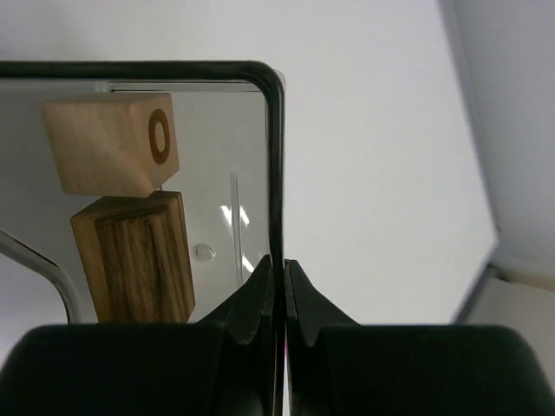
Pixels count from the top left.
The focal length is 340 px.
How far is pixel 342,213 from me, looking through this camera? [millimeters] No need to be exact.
~365 millimeters

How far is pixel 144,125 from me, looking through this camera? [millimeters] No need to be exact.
~111 millimeters

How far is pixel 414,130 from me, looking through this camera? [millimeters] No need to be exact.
~422 millimeters

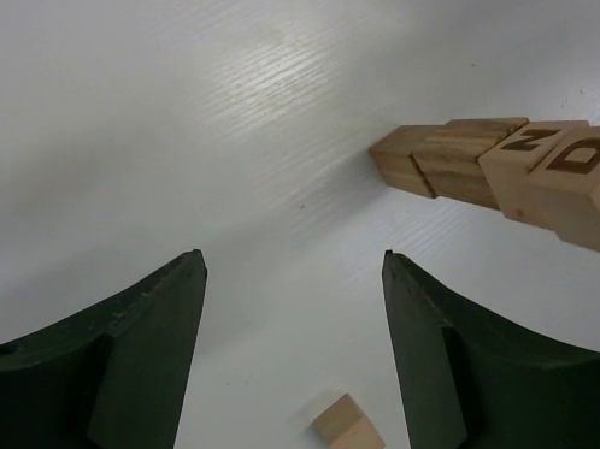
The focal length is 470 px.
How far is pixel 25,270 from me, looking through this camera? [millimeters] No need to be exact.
~267 millimeters

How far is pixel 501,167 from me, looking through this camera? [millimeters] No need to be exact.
~175 millimeters

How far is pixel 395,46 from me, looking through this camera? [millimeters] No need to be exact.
~291 millimeters

